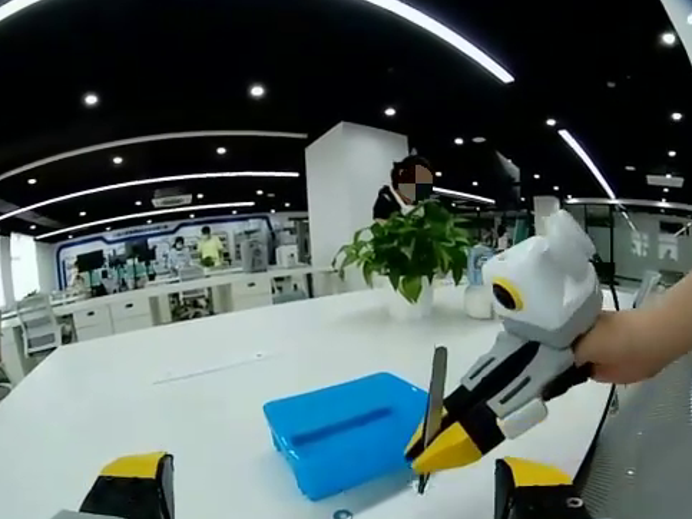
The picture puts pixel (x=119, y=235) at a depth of 4.56 meters.
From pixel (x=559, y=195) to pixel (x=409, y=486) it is 6.53 meters.
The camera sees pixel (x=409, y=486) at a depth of 0.21 meters.
